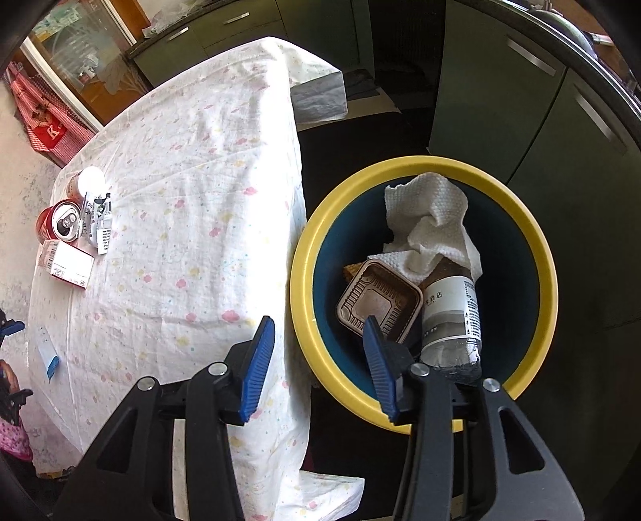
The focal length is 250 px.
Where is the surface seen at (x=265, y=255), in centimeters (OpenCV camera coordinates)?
(-3.4, -0.4, 15.6)

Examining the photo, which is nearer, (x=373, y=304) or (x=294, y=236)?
(x=294, y=236)

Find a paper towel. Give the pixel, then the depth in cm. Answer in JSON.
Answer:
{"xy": [431, 217], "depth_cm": 22.2}

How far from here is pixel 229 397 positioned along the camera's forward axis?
67 mm

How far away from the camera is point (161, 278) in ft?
0.512

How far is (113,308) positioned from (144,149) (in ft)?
0.664

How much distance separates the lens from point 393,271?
226mm

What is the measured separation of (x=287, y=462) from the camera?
15.3cm

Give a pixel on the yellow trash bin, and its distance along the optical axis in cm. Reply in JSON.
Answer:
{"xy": [299, 257], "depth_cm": 18.7}

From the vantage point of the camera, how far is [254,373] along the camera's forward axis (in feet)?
0.275

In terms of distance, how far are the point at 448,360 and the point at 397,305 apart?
0.273ft

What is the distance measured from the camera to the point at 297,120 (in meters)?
0.421

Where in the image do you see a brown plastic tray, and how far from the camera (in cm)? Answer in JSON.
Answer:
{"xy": [379, 299], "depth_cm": 24.2}

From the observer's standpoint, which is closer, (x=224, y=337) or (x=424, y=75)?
(x=224, y=337)

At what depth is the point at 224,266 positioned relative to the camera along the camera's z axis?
146 mm

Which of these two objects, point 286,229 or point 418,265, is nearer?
point 286,229

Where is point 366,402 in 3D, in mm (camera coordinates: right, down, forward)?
(33, 96, 146)

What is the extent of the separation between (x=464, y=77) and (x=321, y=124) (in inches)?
30.87

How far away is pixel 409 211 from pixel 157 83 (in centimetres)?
166.5

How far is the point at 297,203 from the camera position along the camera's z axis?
0.748 feet

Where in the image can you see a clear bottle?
(453, 317)
